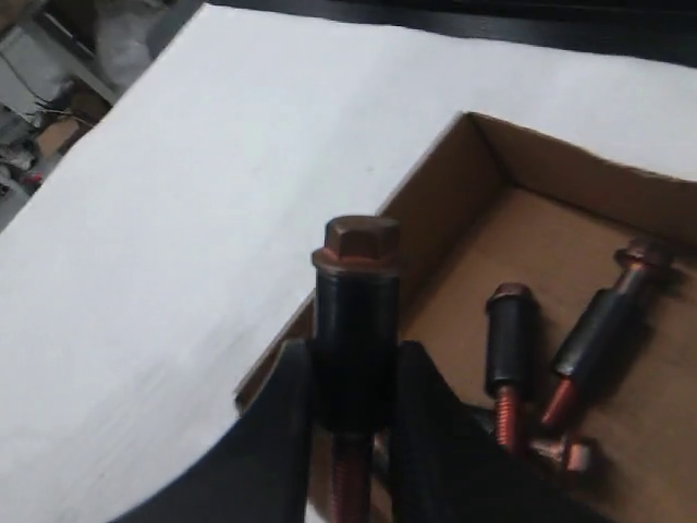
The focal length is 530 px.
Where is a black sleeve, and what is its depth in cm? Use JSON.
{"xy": [355, 331], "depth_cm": 10.0}
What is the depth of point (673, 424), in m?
0.163
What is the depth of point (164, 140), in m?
0.466
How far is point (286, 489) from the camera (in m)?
0.066
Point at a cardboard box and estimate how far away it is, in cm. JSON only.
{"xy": [431, 207], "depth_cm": 23.5}
